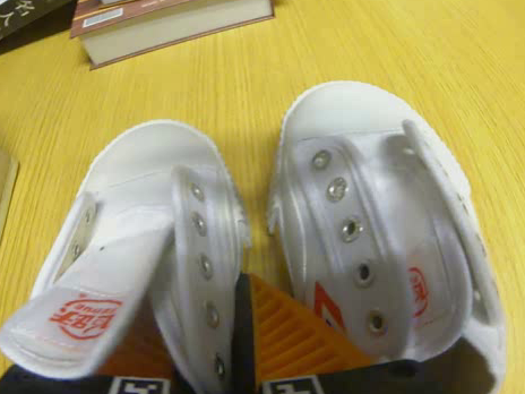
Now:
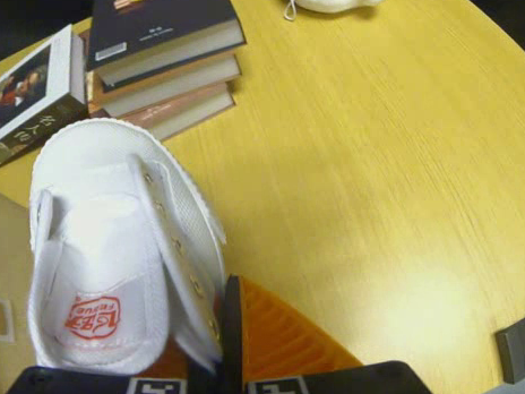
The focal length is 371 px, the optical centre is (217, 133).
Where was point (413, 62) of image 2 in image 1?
[506, 13]
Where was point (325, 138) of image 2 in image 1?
[399, 69]
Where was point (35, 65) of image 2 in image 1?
out of view
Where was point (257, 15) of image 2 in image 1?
out of view
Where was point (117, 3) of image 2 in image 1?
out of view
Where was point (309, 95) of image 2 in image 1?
[377, 21]
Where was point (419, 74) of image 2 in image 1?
[514, 24]
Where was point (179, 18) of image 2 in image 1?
out of view
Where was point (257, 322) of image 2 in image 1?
on the gripper
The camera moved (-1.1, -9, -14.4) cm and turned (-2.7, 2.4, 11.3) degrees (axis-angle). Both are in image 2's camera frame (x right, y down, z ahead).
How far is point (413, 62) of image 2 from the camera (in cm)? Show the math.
In image 1: (506, 13)
Lens distortion: too large to triangulate
Depth ≈ 39.3 cm
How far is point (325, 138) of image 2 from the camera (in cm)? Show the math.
In image 1: (399, 69)
Lens distortion: too large to triangulate
Depth ≈ 37.3 cm
